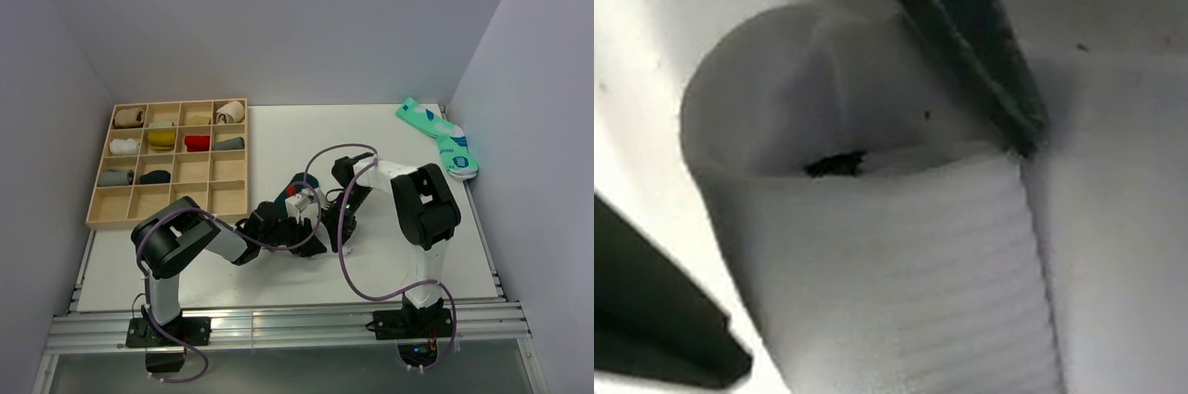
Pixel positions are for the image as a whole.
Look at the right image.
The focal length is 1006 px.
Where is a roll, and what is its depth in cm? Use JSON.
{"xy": [870, 288], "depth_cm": 11.9}
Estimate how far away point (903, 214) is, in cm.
11.7
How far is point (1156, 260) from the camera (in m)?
0.130
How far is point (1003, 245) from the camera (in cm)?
12.7
